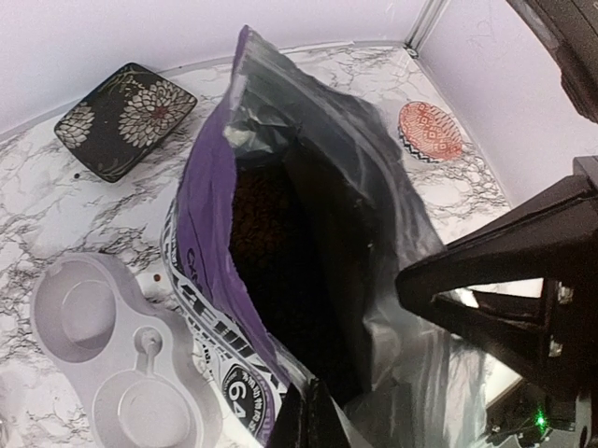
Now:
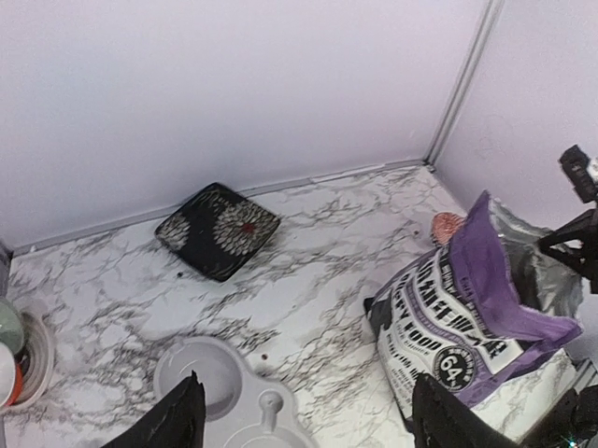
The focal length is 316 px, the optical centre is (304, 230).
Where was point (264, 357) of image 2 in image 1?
[157, 277]
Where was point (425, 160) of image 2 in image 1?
[407, 43]
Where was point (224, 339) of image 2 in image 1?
[114, 254]
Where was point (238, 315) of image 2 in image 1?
[133, 222]
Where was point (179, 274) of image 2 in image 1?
[77, 176]
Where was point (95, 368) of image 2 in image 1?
out of view
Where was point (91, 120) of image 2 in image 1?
out of view
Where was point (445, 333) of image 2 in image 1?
moved
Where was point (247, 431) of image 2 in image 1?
[122, 376]
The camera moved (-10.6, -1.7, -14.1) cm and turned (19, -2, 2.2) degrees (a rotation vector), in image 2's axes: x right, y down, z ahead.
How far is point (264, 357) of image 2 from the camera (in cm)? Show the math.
Match in image 1: (157, 277)
Lens distortion: too large to triangulate
Depth by eye ≈ 47.6 cm
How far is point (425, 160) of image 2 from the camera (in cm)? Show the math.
Match in image 1: (407, 43)
Lens distortion: too large to triangulate
Depth by eye ≈ 90.4 cm
